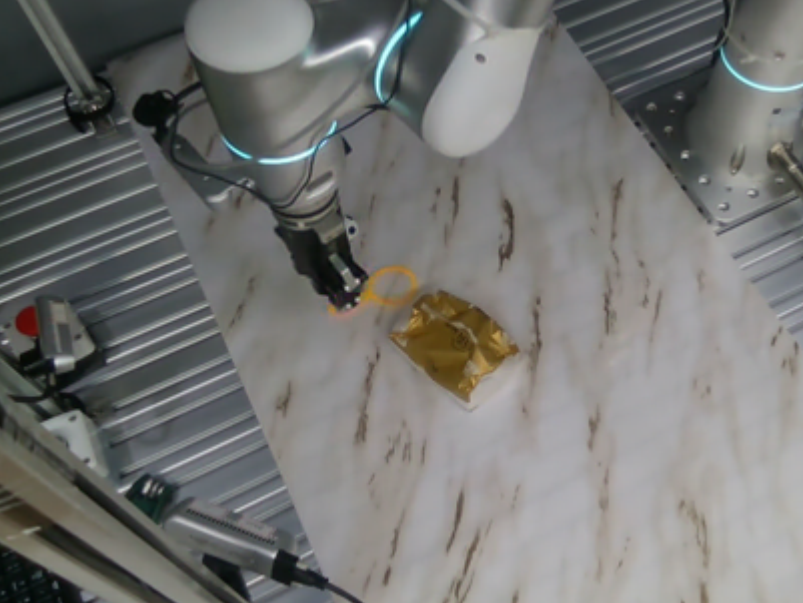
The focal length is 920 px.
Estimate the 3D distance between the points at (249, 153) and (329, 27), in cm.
14.1
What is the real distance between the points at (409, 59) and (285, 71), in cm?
9.5
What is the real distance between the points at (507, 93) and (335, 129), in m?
0.183
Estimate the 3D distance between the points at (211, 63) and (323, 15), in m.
0.091
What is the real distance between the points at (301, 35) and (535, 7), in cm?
17.7
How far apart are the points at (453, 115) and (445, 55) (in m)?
0.045
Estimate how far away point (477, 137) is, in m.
0.754
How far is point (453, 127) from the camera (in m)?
0.726
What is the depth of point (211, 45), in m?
0.670
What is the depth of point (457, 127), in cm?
72.7
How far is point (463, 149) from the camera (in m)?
0.757
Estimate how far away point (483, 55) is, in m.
0.699
